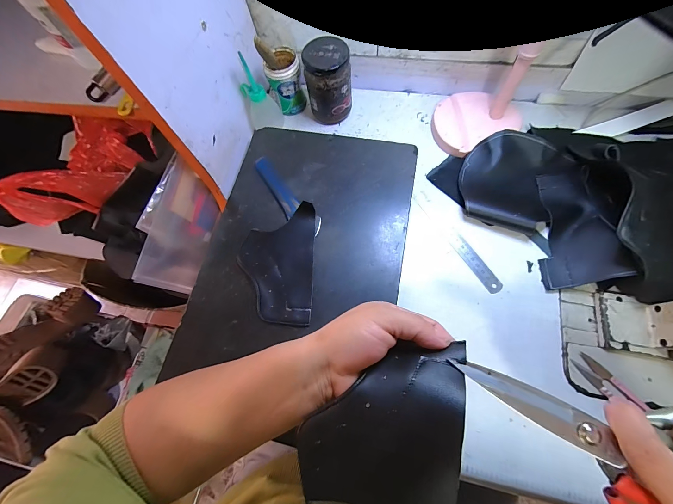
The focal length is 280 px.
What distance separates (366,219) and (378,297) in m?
0.104

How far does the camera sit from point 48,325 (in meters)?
0.562

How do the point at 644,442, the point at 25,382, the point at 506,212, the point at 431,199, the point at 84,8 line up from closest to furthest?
the point at 644,442, the point at 84,8, the point at 506,212, the point at 431,199, the point at 25,382

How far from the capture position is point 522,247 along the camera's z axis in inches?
14.72

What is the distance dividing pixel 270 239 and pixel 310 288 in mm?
86

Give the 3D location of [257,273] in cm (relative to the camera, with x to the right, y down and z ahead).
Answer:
(-10.1, 2.7, 36.1)

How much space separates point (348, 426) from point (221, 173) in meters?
0.357

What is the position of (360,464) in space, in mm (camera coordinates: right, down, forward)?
(15, 135, 181)

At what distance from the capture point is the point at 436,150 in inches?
17.07

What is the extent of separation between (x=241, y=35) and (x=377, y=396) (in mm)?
487

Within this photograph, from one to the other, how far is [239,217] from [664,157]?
0.599m

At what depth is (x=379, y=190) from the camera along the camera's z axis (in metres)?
0.392

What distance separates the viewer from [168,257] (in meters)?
0.369

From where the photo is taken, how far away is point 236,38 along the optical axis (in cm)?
39.8

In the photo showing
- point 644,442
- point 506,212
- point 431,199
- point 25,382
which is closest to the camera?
point 644,442

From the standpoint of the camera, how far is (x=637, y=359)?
1.040ft

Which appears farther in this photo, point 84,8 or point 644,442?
point 84,8

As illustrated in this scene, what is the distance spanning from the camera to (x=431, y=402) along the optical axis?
0.179 meters

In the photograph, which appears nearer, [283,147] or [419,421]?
[419,421]

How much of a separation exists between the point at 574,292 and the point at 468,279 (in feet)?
0.409

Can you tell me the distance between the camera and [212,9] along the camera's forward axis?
34.1 cm

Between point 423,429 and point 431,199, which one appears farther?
point 431,199

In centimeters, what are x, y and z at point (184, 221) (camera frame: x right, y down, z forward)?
(-20.7, -4.2, 38.9)
